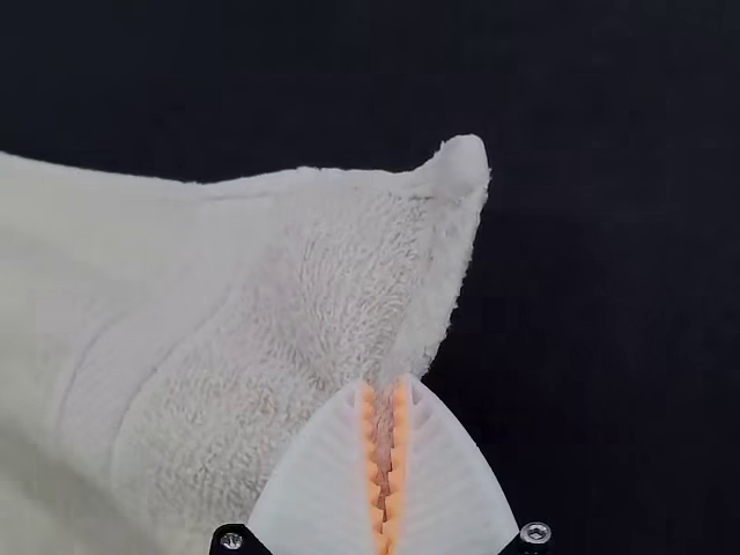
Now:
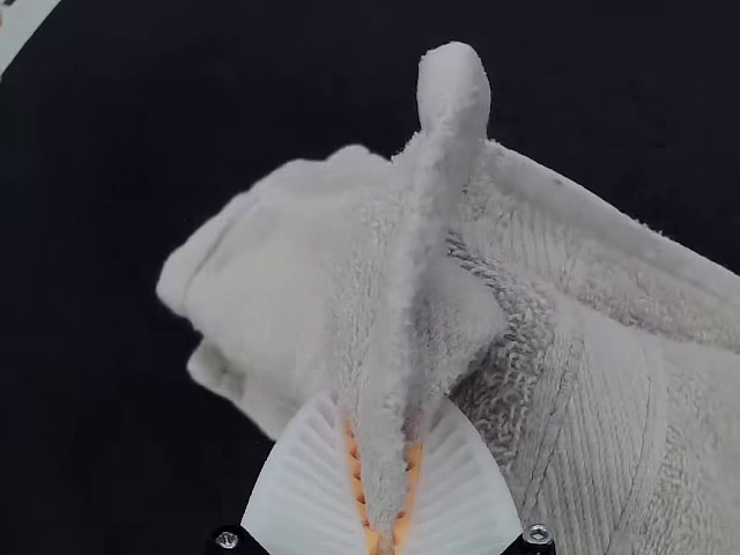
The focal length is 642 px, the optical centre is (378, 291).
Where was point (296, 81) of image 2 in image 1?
out of view
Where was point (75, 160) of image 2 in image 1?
out of view
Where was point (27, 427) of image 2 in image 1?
out of view
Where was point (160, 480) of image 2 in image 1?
out of view
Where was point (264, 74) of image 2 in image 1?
out of view
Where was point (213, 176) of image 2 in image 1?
out of view
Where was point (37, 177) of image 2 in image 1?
out of view
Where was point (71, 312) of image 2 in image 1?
out of view
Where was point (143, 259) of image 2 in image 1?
out of view
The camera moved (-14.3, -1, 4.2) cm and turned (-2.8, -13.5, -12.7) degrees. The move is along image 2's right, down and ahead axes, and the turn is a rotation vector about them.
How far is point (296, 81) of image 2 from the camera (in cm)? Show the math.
In image 1: out of view, so can't triangulate
Depth by eye ≈ 30.0 cm
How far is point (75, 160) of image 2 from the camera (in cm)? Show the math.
In image 1: out of view, so can't triangulate
Depth by eye ≈ 34.7 cm
